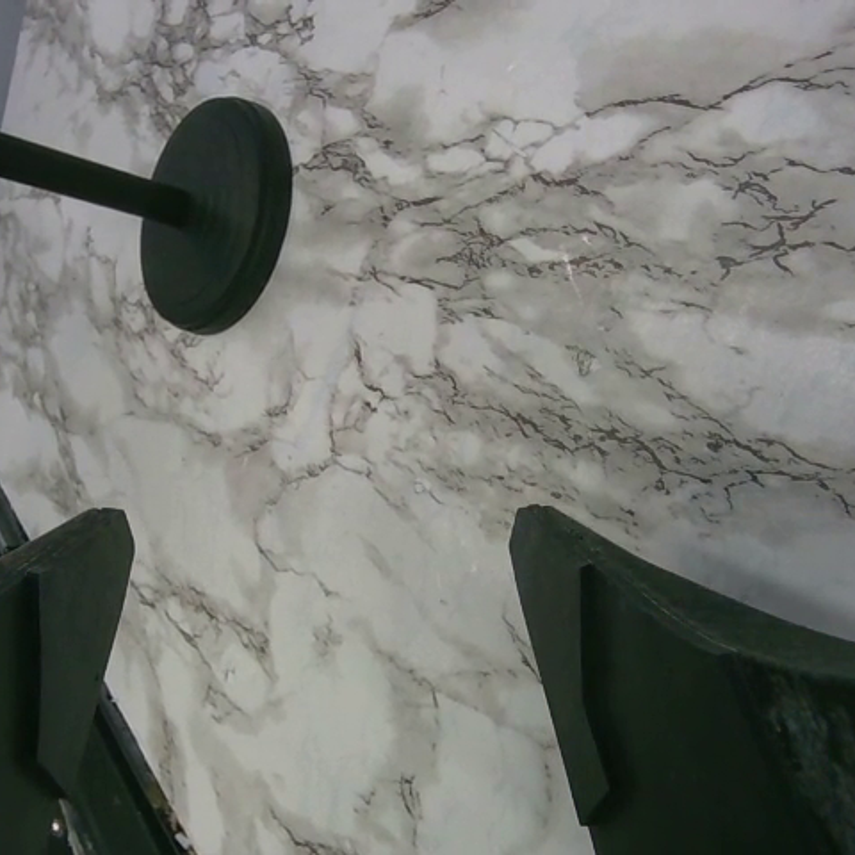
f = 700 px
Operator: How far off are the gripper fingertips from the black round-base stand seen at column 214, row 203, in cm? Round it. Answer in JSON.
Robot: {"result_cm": 21}
